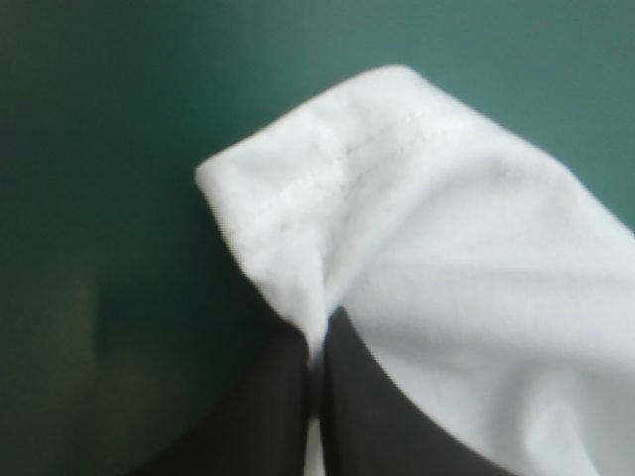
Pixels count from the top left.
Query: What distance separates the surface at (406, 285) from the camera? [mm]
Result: around 118 mm
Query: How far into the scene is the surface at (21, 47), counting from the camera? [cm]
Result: around 11.5 cm
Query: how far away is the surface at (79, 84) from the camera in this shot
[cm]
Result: around 11.6 cm
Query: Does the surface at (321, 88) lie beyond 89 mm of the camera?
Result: yes
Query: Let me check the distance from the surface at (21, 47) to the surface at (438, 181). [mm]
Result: around 102 mm
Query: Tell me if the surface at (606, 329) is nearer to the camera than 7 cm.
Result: no
